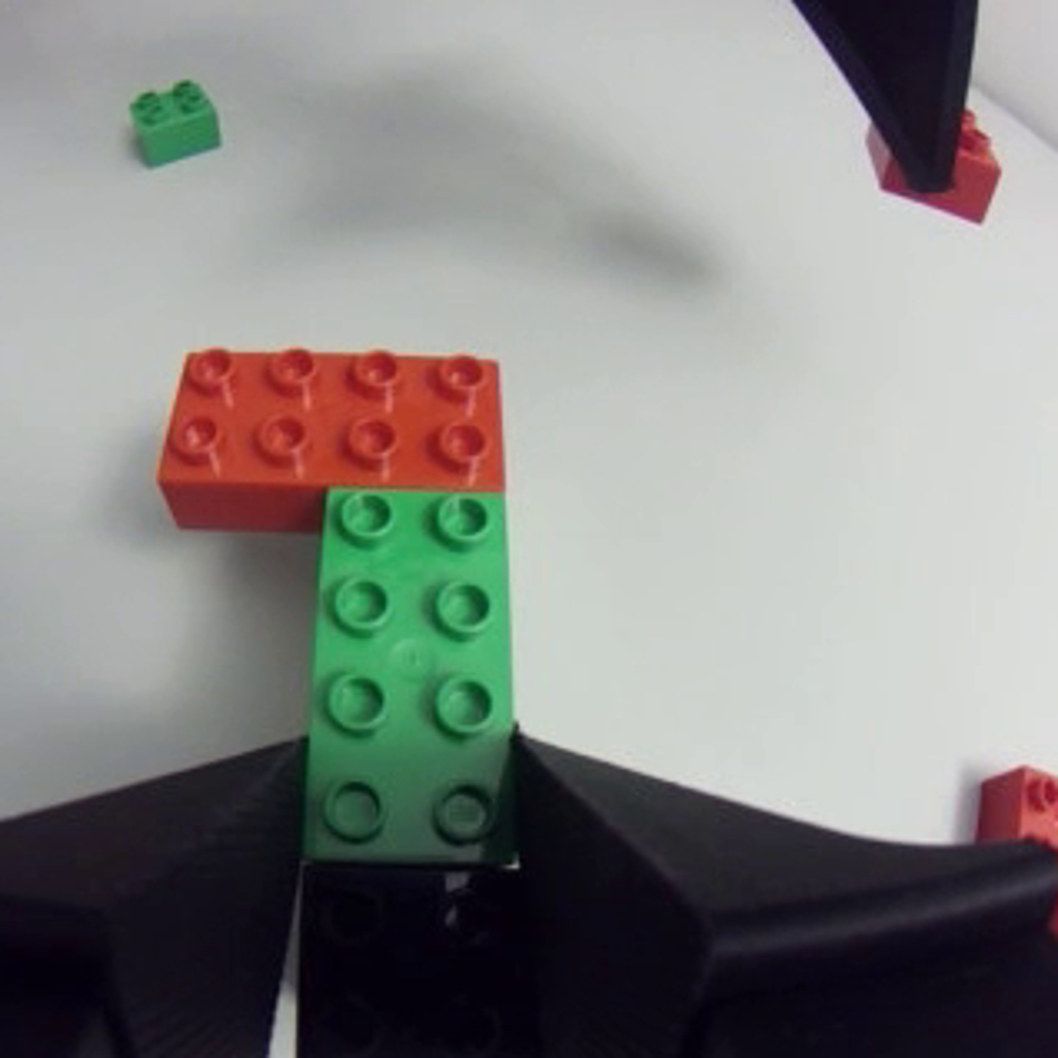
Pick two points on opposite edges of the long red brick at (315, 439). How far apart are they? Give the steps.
Real size: about 6.3 cm
Edges: (164, 439), (500, 439)
Apparent size = 500 - 164 = 336 px
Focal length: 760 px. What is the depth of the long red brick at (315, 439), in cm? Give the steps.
Depth = focal length * real size / apparent size = 760 * 6.3 / 336 = 14.2 cm
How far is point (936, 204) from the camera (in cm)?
14.7
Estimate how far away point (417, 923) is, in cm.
10.3
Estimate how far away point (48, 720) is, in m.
0.17
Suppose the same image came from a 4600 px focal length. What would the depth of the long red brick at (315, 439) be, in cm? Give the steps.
Depth = focal length * real size / apparent size = 4600 * 6.3 / 336 = 86.2 cm
